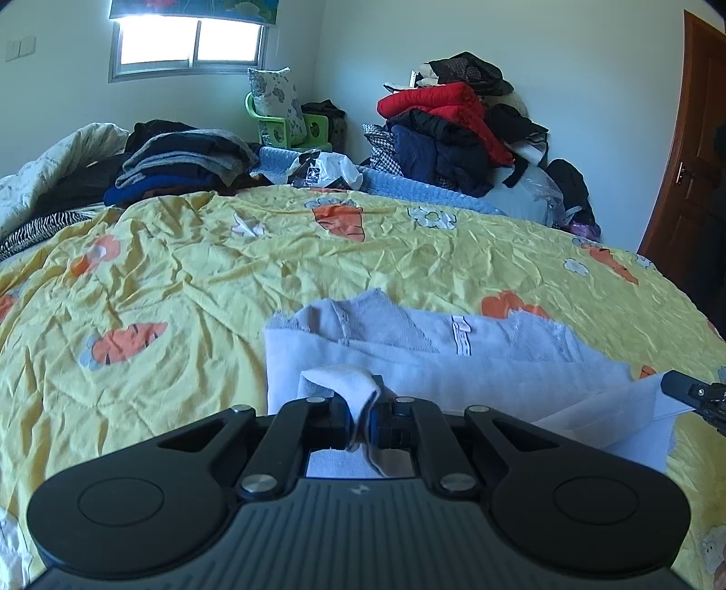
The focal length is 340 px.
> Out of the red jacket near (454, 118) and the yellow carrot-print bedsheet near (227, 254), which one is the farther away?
red jacket
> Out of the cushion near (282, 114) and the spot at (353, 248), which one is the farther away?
cushion near (282, 114)
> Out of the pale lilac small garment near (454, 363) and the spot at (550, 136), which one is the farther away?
spot at (550, 136)
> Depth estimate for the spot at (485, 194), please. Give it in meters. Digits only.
1.522
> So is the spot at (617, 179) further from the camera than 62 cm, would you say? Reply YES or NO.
YES
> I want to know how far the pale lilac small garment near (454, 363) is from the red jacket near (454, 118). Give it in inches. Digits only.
53.6
